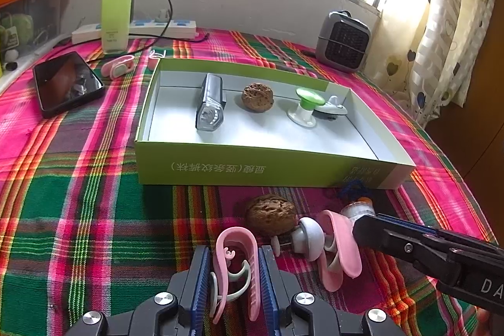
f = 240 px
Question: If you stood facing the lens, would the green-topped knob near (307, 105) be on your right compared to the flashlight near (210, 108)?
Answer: no

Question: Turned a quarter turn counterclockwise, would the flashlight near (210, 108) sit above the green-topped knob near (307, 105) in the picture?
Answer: no

